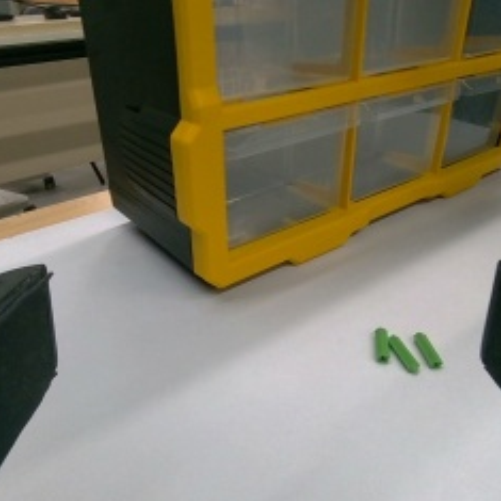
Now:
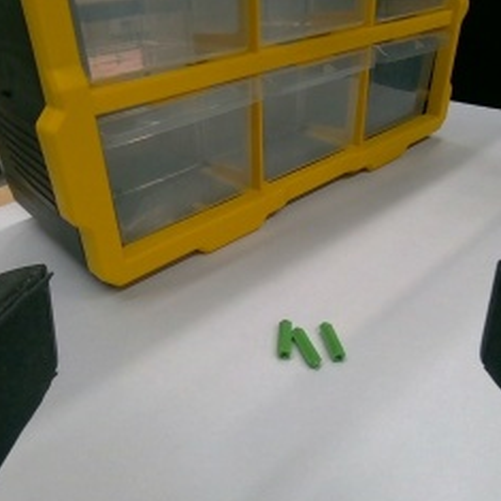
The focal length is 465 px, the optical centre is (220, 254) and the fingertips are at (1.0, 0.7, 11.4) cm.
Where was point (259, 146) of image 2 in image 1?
[349, 167]
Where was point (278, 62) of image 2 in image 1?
[374, 91]
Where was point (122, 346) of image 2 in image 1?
[226, 342]
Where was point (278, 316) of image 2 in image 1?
[373, 324]
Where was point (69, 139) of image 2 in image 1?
[200, 150]
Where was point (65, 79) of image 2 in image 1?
[203, 97]
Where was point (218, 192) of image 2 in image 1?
[306, 209]
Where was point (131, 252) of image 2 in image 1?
[234, 257]
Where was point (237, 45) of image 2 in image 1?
[340, 74]
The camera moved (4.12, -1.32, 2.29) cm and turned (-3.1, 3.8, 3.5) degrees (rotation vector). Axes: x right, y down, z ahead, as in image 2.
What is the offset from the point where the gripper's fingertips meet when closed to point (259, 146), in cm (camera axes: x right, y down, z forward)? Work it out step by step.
Match in image 1: (349, 167)
Lens distortion: small
Corrected for the turn = (349, 167) rotated by (3.1, -3.8, -3.5) degrees = (311, 135)
Parallax in x = 311 - 259 = 52 px
Pixels from centre = 311 - 220 = 91 px
Depth = (focal length * move right - pixels from centre * move ahead) / parallax = (465 * 4.12 - 91 * 2.29) / 52 = (1915.8 - 208.39) / 52 = 1707.41 / 52 = 32.8 cm
Right of the camera = (x - centre x) * depth / focal length = (259 - 220) * 32.8 / 465 = 2.8 cm
Down from the camera = (y - centre y) * depth / focal length = (146 - 254) * 32.8 / 465 = -7.6 cm
Offset = (right, down, depth) - fingertips = (2.8, -7.6, 32.8) - (1.0, 0.7, 11.4) = (1.8, -8.3, 21.4) cm
Between the fingers? no
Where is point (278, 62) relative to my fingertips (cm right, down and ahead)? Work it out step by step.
Match in image 1: (374, 91)
Lens distortion: small
Corrected for the turn = (374, 91) rotated by (3.1, -3.8, -3.5) degrees = (332, 57)
Parallax in x = 332 - 278 = 54 px
Pixels from centre = 332 - 220 = 112 px
Depth = (focal length * move right - pixels from centre * move ahead) / parallax = (465 * 4.12 - 112 * 2.29) / 54 = (1915.8 - 256.48) / 54 = 1659.32 / 54 = 30.7 cm
Right of the camera = (x - centre x) * depth / focal length = (278 - 220) * 30.7 / 465 = 3.8 cm
Down from the camera = (y - centre y) * depth / focal length = (62 - 254) * 30.7 / 465 = -12.7 cm
Offset = (right, down, depth) - fingertips = (3.8, -12.7, 30.7) - (1.0, 0.7, 11.4) = (2.8, -13.4, 19.3) cm
Between the fingers? no
